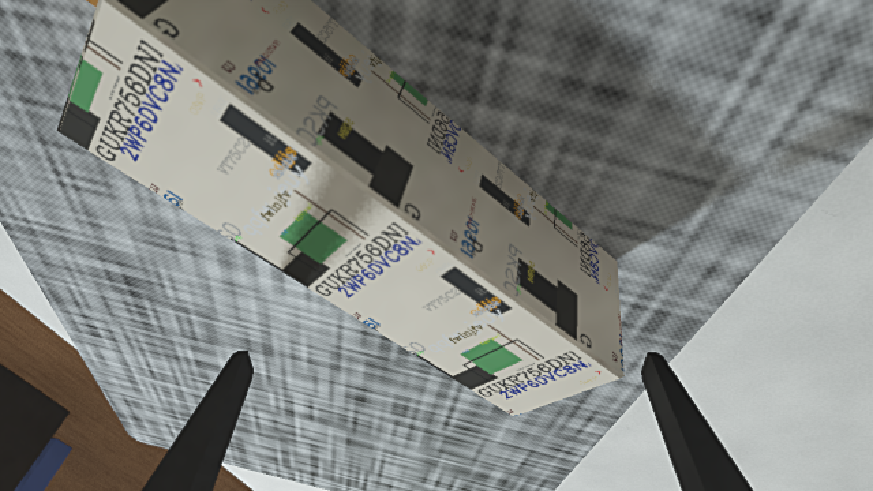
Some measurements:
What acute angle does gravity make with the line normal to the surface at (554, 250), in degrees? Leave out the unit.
90
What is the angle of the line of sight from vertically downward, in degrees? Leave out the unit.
46
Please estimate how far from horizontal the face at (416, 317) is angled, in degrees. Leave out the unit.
0
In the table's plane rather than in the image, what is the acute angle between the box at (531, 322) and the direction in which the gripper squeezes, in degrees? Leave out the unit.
41
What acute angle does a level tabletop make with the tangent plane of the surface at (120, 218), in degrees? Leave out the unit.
0
